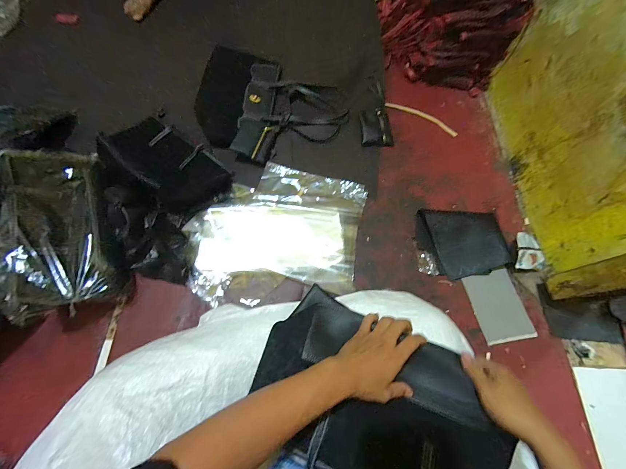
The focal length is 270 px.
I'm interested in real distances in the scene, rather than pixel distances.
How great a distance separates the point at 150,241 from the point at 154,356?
31.5 centimetres

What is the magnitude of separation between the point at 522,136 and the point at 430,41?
0.474 m

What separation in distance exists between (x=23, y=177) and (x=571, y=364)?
133.9cm

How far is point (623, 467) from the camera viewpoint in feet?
1.934

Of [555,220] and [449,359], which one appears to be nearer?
[449,359]

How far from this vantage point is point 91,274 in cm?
57.8

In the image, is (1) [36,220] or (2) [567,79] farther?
(2) [567,79]

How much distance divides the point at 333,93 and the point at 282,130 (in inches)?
8.70

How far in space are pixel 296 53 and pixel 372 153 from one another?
41.6 centimetres

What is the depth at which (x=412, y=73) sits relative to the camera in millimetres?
1035

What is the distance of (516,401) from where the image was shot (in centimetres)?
35.1

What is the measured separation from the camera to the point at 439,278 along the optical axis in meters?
0.694

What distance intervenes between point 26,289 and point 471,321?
0.954m

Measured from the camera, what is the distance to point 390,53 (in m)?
1.067

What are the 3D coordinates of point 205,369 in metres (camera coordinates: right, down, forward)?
(-0.170, 0.212, 0.423)

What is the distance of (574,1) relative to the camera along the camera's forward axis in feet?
2.270

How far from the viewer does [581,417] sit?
61.2 cm

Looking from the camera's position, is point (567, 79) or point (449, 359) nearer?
point (449, 359)

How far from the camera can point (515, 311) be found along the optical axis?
0.684m

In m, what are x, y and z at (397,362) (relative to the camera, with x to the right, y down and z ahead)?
(0.122, 0.185, 0.388)

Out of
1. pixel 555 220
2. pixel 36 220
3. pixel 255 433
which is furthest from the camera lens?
pixel 555 220

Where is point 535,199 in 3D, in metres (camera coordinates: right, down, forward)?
(0.645, -0.101, 0.780)

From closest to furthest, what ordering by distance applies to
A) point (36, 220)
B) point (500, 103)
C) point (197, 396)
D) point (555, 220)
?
point (197, 396)
point (36, 220)
point (555, 220)
point (500, 103)
